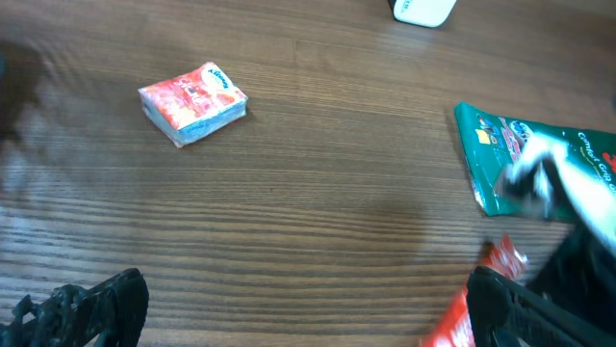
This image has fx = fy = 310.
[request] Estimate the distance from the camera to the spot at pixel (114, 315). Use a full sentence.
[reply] The scene depth at the spot at pixel (114, 315) is 7.7 cm.
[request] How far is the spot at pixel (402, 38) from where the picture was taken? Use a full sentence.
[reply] Measured from the camera, the spot at pixel (402, 38) is 43.7 cm away.
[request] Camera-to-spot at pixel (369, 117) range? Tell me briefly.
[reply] The spot at pixel (369, 117) sits 33.8 cm from the camera.
